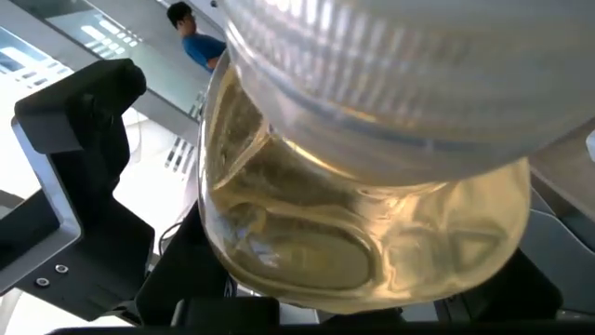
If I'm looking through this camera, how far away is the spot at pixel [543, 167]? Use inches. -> around 19.1 inches
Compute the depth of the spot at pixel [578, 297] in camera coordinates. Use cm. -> around 90.1 centimeters
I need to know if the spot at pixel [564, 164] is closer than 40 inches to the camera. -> yes
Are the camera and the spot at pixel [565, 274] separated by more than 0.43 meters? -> yes
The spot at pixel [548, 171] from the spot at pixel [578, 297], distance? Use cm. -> around 72.1 centimeters
